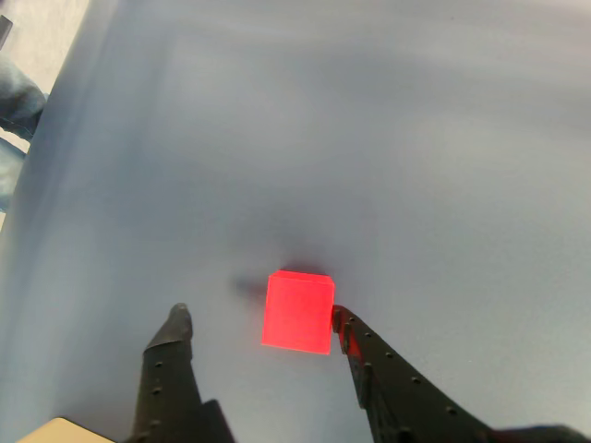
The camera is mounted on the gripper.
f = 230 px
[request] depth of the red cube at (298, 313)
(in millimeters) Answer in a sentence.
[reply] The distance from the camera to the red cube at (298, 313) is 116 mm.
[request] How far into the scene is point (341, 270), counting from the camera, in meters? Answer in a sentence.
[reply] The estimated depth of point (341, 270) from the camera is 0.153 m.
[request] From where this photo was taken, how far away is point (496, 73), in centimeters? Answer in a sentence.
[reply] The distance from the camera to point (496, 73) is 16.2 cm.
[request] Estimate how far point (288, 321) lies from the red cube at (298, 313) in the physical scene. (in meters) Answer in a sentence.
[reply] A string stretched from the red cube at (298, 313) to point (288, 321) would measure 0.007 m.
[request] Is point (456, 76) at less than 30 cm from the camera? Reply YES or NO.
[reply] YES
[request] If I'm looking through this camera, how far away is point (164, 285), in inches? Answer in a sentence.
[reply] Looking through the camera, point (164, 285) is about 6.0 in away.
